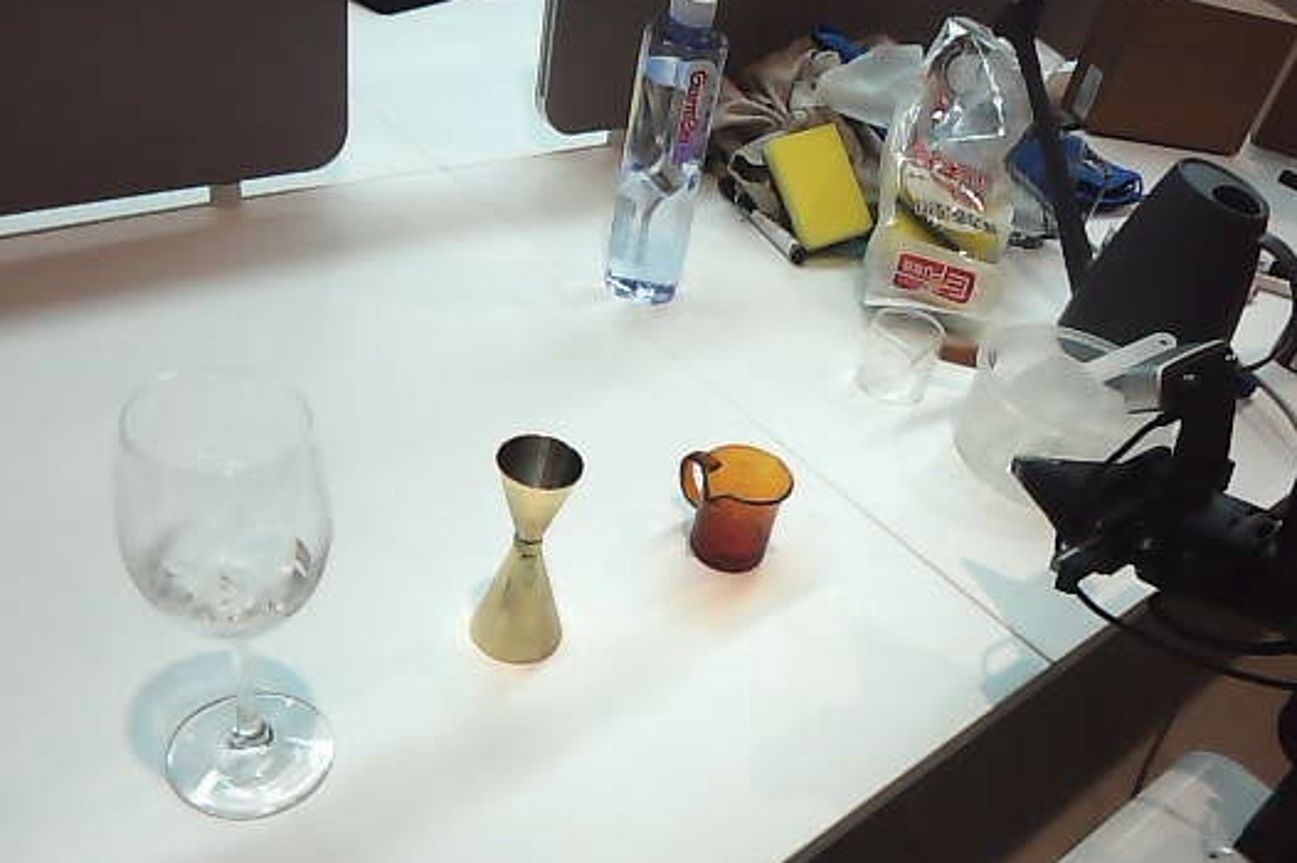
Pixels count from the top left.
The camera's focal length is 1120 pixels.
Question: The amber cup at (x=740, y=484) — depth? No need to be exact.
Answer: 69 centimeters.

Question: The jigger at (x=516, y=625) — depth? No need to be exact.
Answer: 62 centimeters.

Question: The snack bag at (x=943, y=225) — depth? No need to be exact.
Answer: 98 centimeters.

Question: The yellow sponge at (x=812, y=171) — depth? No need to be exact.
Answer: 103 centimeters.

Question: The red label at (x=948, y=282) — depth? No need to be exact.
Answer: 96 centimeters.

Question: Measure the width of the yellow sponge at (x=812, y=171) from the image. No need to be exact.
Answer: About 7 centimeters.

